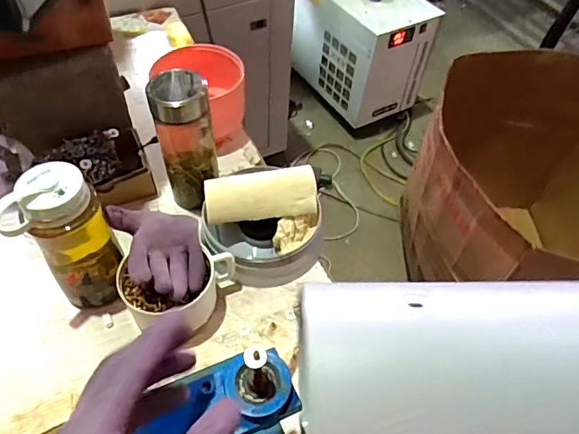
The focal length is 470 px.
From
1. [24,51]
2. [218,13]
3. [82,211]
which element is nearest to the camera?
[82,211]

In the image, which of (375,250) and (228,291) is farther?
(375,250)

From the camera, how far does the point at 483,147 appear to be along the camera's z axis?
4.989 ft

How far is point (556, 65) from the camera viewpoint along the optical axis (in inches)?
46.02

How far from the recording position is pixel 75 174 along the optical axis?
1.538ft

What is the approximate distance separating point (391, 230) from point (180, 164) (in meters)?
1.046

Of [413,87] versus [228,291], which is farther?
[413,87]

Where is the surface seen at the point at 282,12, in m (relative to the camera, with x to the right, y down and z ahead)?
(-0.020, -0.536, 1.217)

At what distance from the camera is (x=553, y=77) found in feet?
3.965

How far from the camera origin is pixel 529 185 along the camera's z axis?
148.8 centimetres

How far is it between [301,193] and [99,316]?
0.974ft

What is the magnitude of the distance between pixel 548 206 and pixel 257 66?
994mm

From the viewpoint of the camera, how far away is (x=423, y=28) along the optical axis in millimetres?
1552

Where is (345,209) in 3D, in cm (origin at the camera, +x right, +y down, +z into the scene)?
(18.9, -2.6, 158.0)

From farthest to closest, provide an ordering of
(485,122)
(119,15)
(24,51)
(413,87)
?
(413,87)
(485,122)
(119,15)
(24,51)

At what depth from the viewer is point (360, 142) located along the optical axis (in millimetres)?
1800

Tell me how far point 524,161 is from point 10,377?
4.749 ft

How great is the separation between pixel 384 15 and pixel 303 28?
0.326 m

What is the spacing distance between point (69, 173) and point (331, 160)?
135.5cm

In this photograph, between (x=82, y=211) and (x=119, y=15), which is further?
(x=119, y=15)

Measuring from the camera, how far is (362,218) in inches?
61.89

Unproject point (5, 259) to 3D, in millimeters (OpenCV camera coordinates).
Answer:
(-394, 59, 631)

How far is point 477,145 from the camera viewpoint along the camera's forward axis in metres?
1.530
